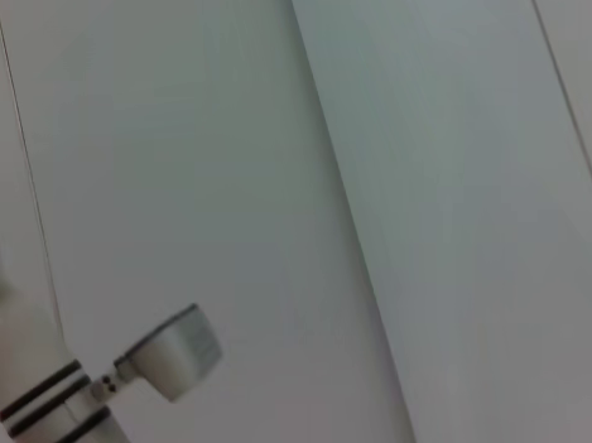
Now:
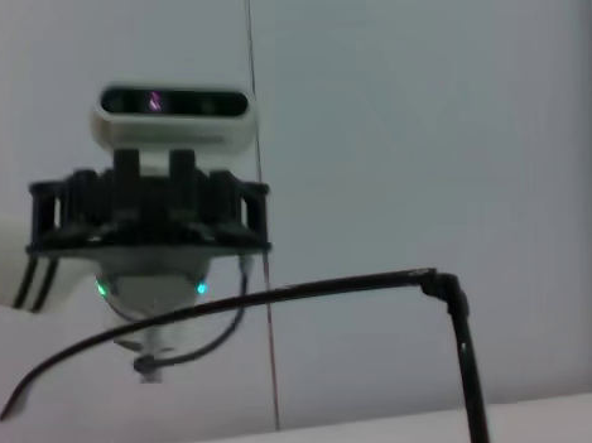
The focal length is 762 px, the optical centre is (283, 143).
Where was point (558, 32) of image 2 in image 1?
[320, 187]
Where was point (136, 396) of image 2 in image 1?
out of view
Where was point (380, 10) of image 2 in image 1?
[166, 190]
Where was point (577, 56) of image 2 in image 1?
[340, 205]
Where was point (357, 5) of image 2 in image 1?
[144, 189]
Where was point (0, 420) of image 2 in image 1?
out of view
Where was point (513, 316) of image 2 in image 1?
out of view
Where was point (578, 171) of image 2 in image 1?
[364, 304]
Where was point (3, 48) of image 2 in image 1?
out of view
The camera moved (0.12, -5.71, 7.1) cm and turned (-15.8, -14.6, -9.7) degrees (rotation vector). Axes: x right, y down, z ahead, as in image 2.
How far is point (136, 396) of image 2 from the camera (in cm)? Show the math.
Match in image 1: out of view, so can't triangulate
Depth: about 85.8 cm
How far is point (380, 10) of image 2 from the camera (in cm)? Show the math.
Match in image 1: (166, 190)
Lens distortion: small
Corrected for the turn = (166, 190) rotated by (15.8, 14.6, 9.7) degrees = (373, -27)
Disparity in y = -27 - 10 = -37 px
Pixels from centre = -27 - 143 = -170 px
Depth = (focal length * move down - pixels from centre * move ahead) / disparity = (762 * (-5.71) - (-170) * 7.1) / (-37) = (-4351.02 - (-1207)) / (-37) = -3144.02 / (-37) = 85.0 cm
